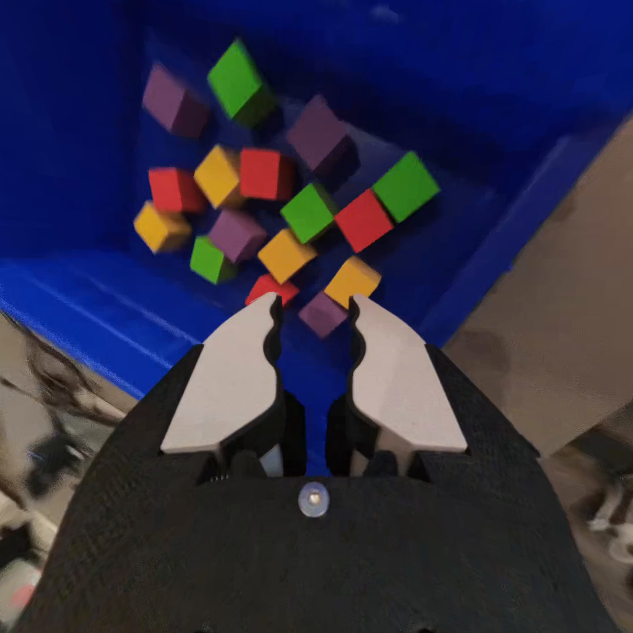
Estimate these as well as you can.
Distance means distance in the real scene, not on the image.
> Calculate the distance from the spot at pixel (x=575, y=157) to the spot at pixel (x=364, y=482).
13.5cm
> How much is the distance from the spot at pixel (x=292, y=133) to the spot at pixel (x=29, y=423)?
74.2cm
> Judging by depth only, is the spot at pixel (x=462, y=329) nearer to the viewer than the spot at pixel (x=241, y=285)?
yes
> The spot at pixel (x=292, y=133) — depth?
14.6cm
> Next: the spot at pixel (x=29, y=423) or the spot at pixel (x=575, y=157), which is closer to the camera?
the spot at pixel (x=575, y=157)
